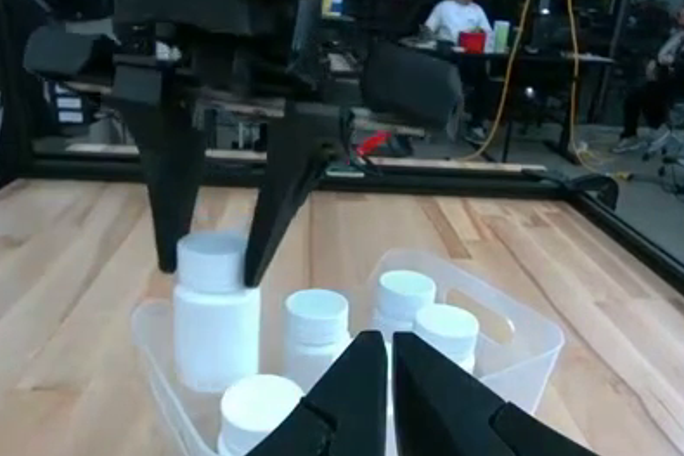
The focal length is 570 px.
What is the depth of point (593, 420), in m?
0.359
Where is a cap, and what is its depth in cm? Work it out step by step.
Location: (213, 266)
Opposite edges: (177, 262), (243, 262)
Span in the image = 243 - 177 = 66 px
Actual span: about 2.9 cm
Distance from the camera = focal length * actual span / span in the image = 570 * 2.9 / 66 = 25.0 cm
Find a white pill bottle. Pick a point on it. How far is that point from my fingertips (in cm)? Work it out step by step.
Where the fingertips would meet: at (402, 364), depth: about 10.9 cm
White pill bottle: at (215, 323), depth: about 25.4 cm
Forward = object depth - fingertip depth = 25.4 - 10.9 = 14.5 cm
Right of the fingertips: about -6.9 cm
Down from the fingertips: about 0.6 cm
Distance = sqrt(forward^2 + right^2 + down^2) = sqrt(14.5^2 + (-6.9)^2 + 0.6^2) = 16.1 cm
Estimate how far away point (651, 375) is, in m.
0.410
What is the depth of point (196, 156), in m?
0.270
